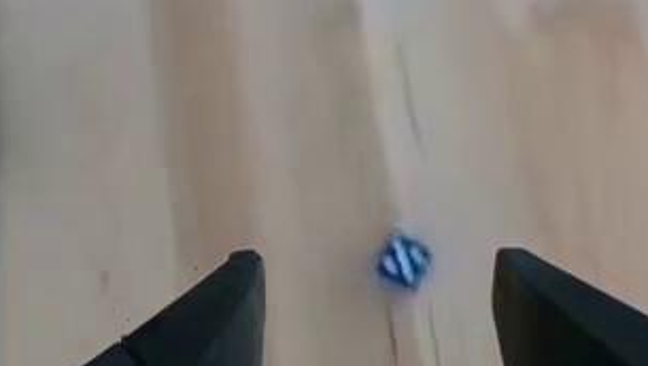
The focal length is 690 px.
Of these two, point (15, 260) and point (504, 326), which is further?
point (15, 260)

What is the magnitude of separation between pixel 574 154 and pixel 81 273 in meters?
0.16

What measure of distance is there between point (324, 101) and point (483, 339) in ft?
0.30

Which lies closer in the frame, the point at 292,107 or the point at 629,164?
the point at 629,164

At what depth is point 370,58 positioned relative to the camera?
0.23 m

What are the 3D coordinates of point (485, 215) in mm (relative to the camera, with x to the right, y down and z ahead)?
(50, 10, 216)

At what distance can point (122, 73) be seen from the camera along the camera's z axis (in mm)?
248

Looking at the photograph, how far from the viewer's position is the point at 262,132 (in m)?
0.23

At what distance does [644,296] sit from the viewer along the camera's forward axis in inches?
8.00

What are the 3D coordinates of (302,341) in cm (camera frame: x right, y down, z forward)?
(-0.7, 4.9, 21.5)

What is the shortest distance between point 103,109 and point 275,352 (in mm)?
104

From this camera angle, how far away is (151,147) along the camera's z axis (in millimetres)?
239

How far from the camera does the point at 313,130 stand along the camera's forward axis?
232mm

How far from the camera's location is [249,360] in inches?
3.59

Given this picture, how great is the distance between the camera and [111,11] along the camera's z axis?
0.835 ft

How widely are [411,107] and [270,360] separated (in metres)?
0.09

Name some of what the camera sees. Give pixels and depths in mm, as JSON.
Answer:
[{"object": "tiny blue die", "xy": [402, 262], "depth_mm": 206}]

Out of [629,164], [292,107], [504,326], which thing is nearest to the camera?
[504,326]
